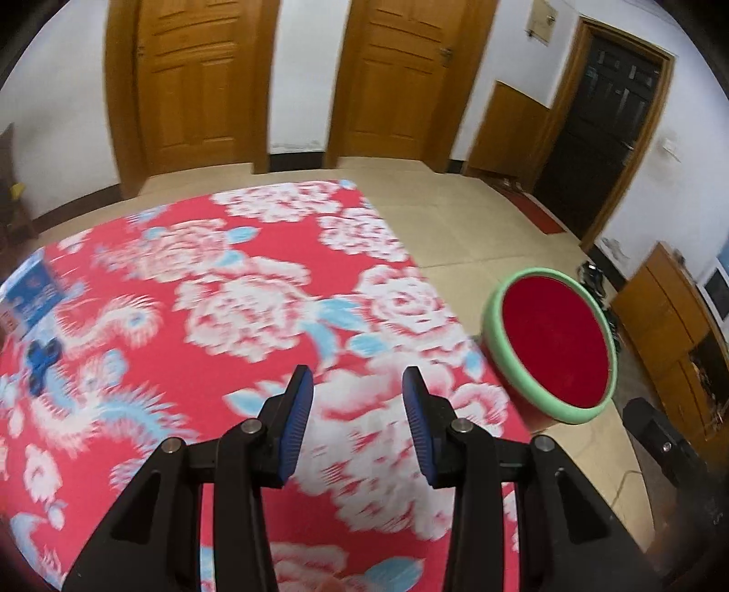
- Okay, the floral tabletop at (255, 292) versus pixel (539, 442): which one's closer to the camera? Answer in a sentence.
- When the floral tabletop at (255, 292) and pixel (539, 442) are compared by distance to the camera, the closer is pixel (539, 442).
- Okay, pixel (273, 90) versus pixel (305, 134): which one's closer to the camera? Answer in a sentence.
- When pixel (273, 90) and pixel (305, 134) are compared by distance to the camera, the closer is pixel (273, 90).
- depth of pixel (506, 84)
Answer in a sentence.
- The estimated depth of pixel (506, 84) from the camera is 4.6ft.
- Is pixel (413, 89) in excess of 2.3ft from the lens?
- Yes
- What's the depth of pixel (485, 84) in this frame? Answer in a sentence.
- From the viewpoint of this photo, pixel (485, 84) is 4.6ft away.
- From where this photo was taken, how far away is pixel (293, 135)? Answer in a sentence.
- The distance between the camera and pixel (293, 135) comes out to 4.7ft.
